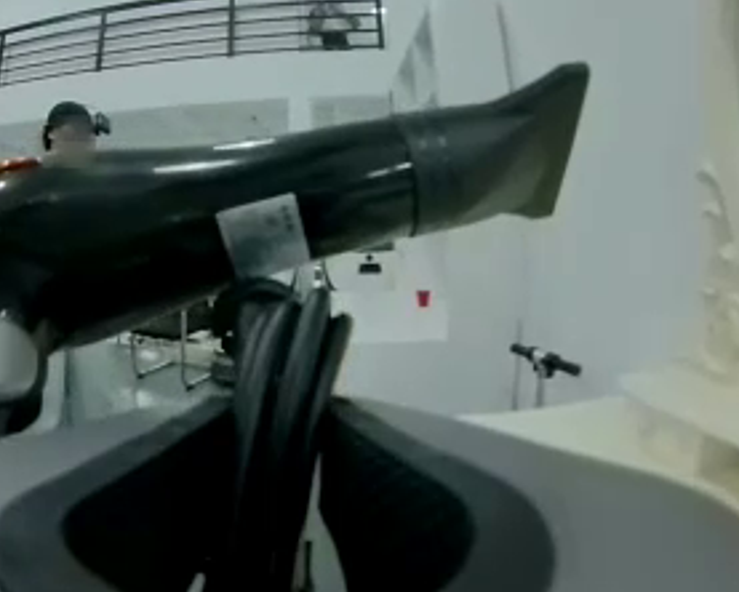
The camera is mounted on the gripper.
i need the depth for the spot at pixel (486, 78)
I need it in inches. 47.6 in
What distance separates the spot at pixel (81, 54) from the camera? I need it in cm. 309.6 cm
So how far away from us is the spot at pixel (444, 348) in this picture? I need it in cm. 132.5 cm
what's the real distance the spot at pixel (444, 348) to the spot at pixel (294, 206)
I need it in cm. 123.0 cm
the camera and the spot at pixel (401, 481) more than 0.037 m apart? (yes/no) Yes
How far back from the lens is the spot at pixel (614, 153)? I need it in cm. 82.1 cm
